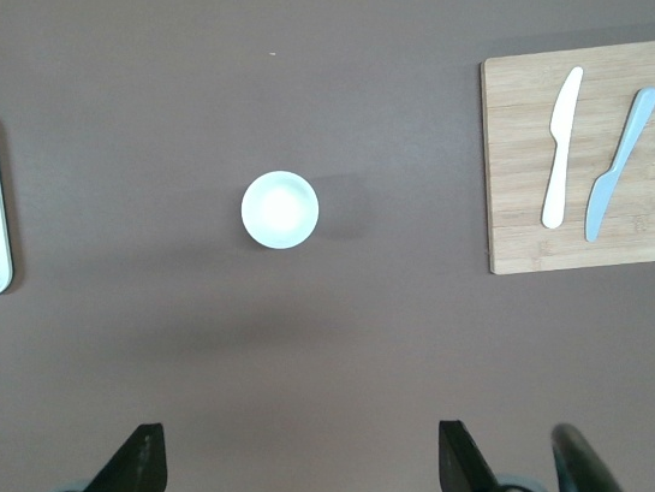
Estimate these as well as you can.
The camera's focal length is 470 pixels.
Next, the distance between the surface at x=308, y=347 and the surface at x=334, y=98.
[a] 50 cm
[b] 17 cm
[c] 29 cm
c
the depth at the surface at x=308, y=347?
[a] 56 cm
[b] 114 cm
a
Distance of the surface at x=338, y=244 from the lens?
[a] 37 cm
[b] 17 cm
[c] 25 cm
[d] 54 cm
d
What's the camera depth reading for the surface at x=450, y=159?
[a] 53 cm
[b] 11 cm
[c] 19 cm
[d] 32 cm
a
How far are the surface at x=620, y=253 and the surface at x=402, y=59 from each other?
[a] 8 cm
[b] 13 cm
[c] 20 cm
[d] 33 cm
d
how far apart the surface at x=501, y=169 and the surface at x=338, y=244
[a] 20 cm
[b] 47 cm
[c] 73 cm
[d] 31 cm
a
Could you estimate how far the surface at x=501, y=169 is from the camera?
[a] 78 cm
[b] 52 cm
[c] 34 cm
b
